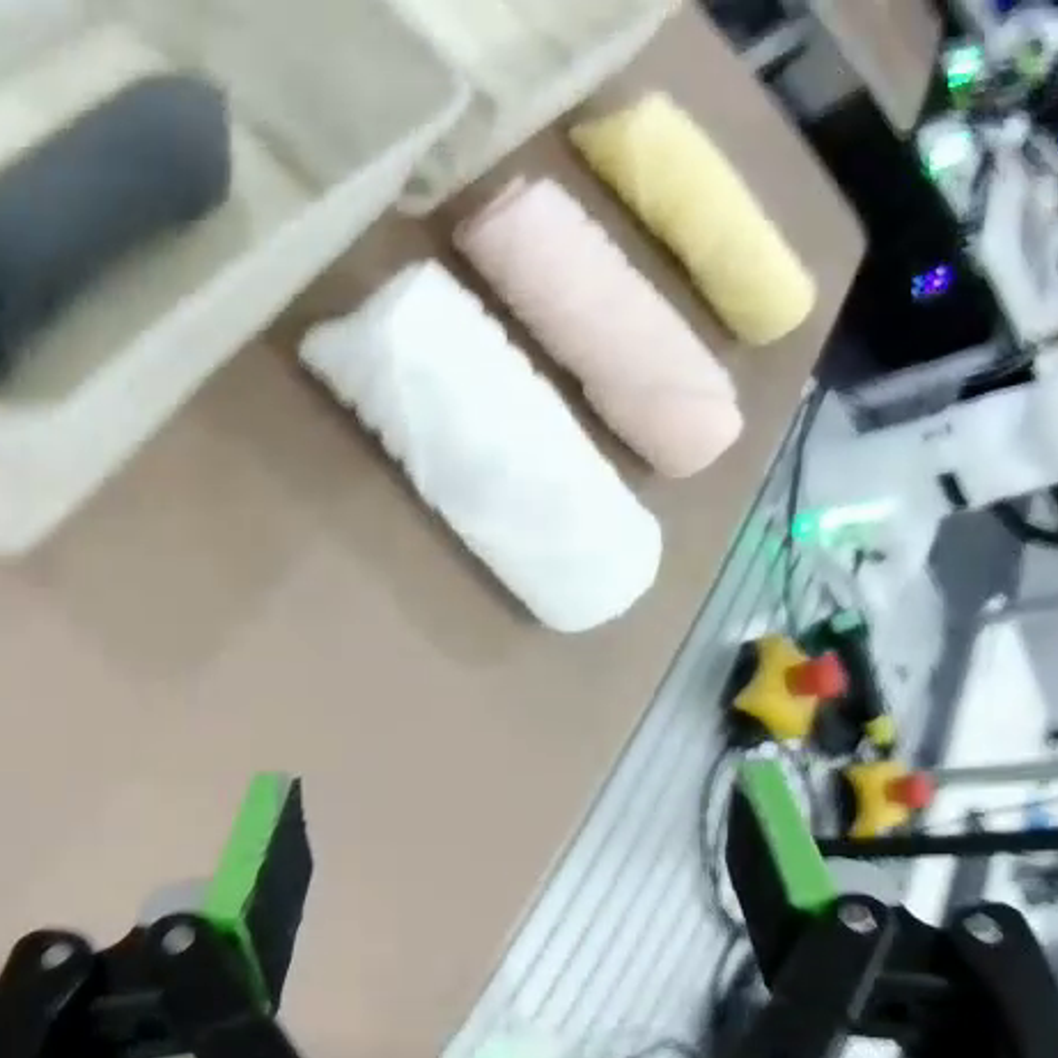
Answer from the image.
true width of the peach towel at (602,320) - 7.7 cm
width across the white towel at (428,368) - 8.5 cm
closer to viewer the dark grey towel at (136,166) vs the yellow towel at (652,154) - the dark grey towel
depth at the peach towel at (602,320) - 48.6 cm
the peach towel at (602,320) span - 21.1 cm
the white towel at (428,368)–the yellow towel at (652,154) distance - 30.2 cm
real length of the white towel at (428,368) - 20.3 cm
